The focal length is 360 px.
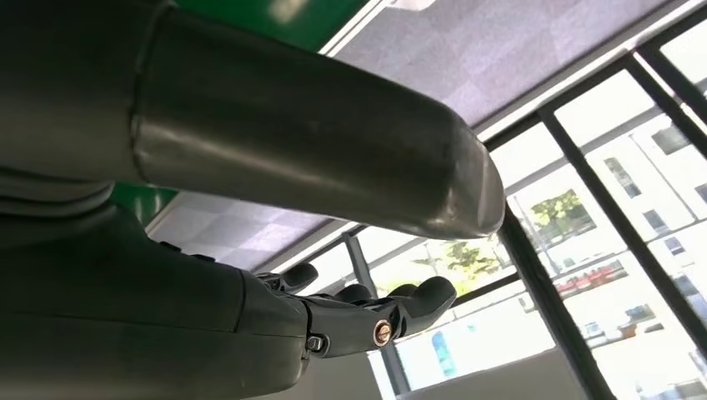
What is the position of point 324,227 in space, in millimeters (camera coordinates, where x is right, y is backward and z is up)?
(-246, -3201, -198)

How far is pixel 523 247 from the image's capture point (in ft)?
8.084

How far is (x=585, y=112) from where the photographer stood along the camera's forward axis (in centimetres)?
239.1

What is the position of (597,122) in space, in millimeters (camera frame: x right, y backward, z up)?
(1619, -2350, 547)

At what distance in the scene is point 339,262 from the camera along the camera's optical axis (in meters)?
3.300

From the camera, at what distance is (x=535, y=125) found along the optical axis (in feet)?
8.434

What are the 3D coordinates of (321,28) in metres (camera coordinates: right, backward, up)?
(-0.071, -0.815, 0.402)

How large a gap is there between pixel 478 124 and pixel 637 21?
1.051 meters

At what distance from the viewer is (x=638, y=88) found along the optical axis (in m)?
2.239

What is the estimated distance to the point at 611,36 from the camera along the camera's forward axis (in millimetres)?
2177

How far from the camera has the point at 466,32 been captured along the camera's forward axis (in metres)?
1.826

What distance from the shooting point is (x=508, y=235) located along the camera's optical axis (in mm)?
2534

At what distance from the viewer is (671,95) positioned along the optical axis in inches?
83.81
